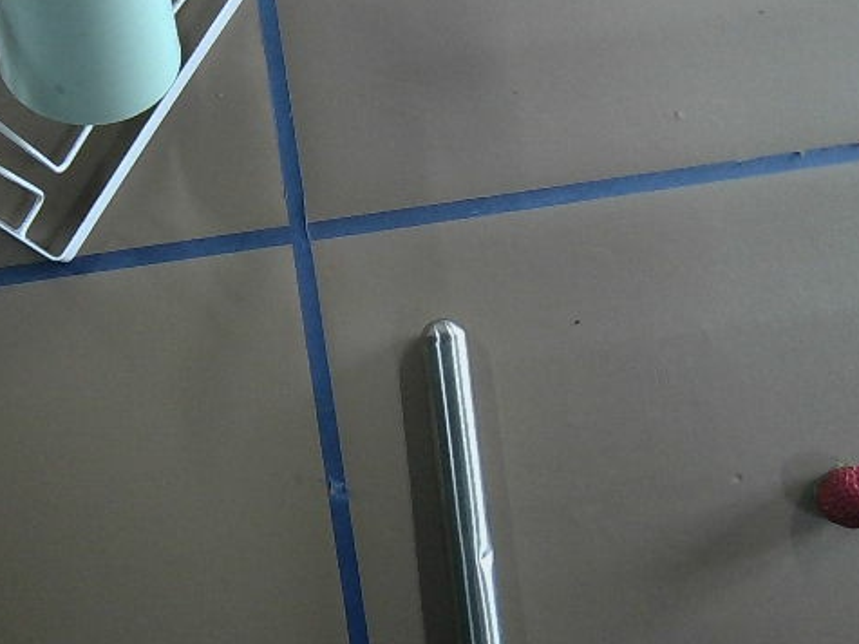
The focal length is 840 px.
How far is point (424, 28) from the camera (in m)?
0.442
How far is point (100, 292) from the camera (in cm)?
43.5
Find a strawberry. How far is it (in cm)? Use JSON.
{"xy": [852, 494], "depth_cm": 40.5}
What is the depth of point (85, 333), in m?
0.434
